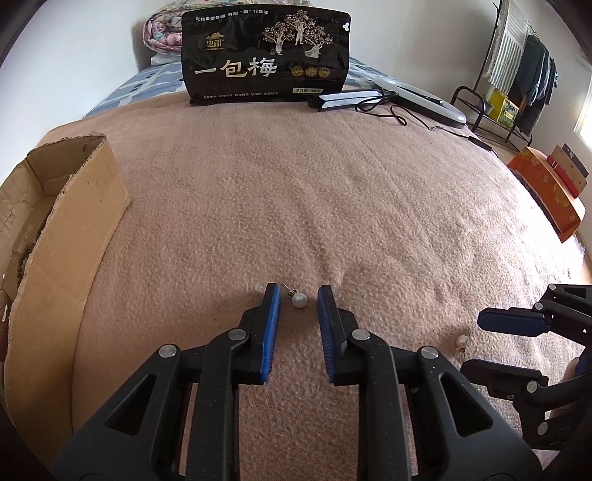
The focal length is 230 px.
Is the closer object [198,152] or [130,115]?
[198,152]

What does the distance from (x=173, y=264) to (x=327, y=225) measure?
0.350ft

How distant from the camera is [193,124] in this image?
0.236 meters

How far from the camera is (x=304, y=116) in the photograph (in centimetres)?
27.0

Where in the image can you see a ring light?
(418, 102)

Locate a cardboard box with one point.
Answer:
[93, 192]

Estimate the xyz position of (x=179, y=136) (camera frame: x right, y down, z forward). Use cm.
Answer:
(-13.3, -11.0, 21.8)

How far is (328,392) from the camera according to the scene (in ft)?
0.304

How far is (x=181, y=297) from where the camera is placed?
0.377 feet

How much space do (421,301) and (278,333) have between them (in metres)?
0.093

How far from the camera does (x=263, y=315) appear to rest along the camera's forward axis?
0.304 feet

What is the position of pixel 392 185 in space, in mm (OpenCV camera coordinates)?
(90, -44, 198)

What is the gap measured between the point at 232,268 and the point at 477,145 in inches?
20.44

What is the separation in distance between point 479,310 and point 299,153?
0.212 m

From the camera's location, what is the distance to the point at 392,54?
3.923ft

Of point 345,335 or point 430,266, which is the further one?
point 430,266

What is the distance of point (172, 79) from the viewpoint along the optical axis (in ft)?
1.369

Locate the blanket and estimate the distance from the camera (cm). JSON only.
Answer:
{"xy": [333, 192], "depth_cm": 18.1}

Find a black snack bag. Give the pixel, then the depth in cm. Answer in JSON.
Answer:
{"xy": [268, 56], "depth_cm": 24.1}

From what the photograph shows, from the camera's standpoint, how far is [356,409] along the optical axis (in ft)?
0.284

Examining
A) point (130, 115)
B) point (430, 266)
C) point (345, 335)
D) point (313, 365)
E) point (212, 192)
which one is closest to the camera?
point (345, 335)
